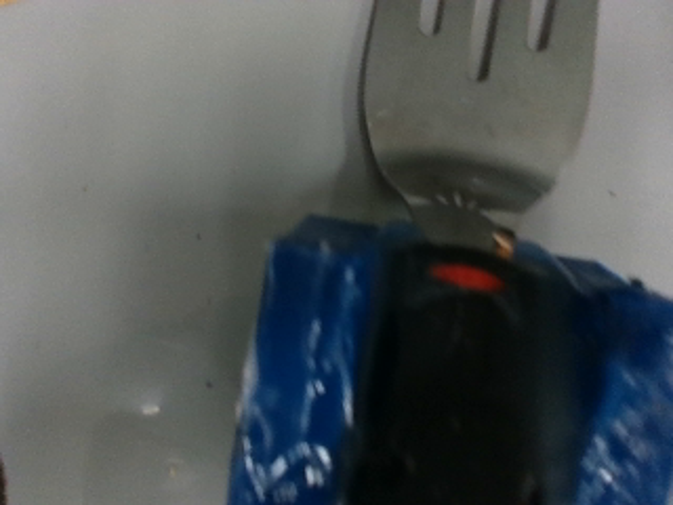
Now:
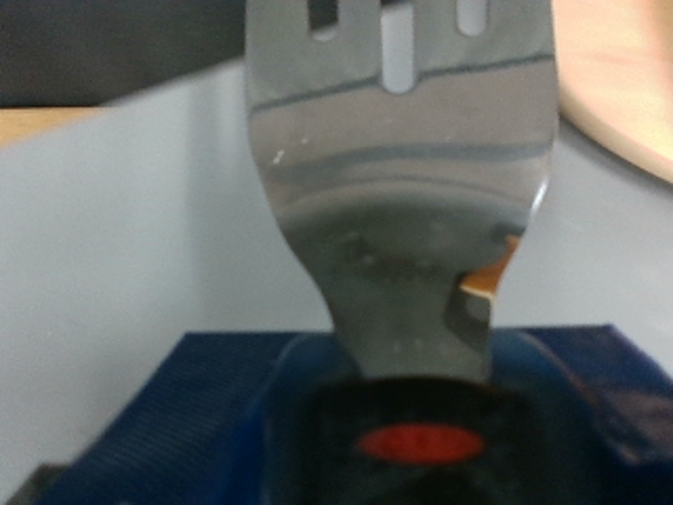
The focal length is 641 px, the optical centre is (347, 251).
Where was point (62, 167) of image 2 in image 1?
[180, 22]
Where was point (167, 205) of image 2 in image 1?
[313, 92]
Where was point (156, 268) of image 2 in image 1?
[294, 175]
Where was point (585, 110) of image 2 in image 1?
out of view
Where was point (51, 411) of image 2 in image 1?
[152, 340]
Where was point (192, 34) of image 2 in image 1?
out of view
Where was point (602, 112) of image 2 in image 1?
out of view
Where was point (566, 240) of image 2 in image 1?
out of view
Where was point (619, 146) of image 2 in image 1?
out of view
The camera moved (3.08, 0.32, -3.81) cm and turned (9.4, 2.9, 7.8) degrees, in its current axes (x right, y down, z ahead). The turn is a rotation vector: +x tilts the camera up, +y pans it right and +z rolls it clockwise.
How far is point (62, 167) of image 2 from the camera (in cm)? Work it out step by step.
Match in image 1: (180, 22)
Lens distortion: small
Corrected for the turn = (180, 22) rotated by (-9.4, -2.9, -7.8) degrees = (131, 158)
Disparity in x = 131 - 62 = 69 px
Pixels from centre = 131 - 347 = -216 px
Depth = (focal length * move right - pixels from centre * move ahead) / disparity = (641 * 3.08 - (-216) * (-3.81)) / 69 = (1974.28 - 822.96) / 69 = 1151.32 / 69 = 16.7 cm
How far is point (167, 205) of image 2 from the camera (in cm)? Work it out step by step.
Match in image 1: (313, 92)
Lens distortion: small
Corrected for the turn = (313, 92) rotated by (-9.4, -2.9, -7.8) degrees = (268, 208)
Disparity in x = 268 - 167 = 101 px
Pixels from centre = 268 - 347 = -79 px
Depth = (focal length * move right - pixels from centre * move ahead) / disparity = (641 * 3.08 - (-79) * (-3.81)) / 101 = (1974.28 - 300.99) / 101 = 1673.29 / 101 = 16.6 cm
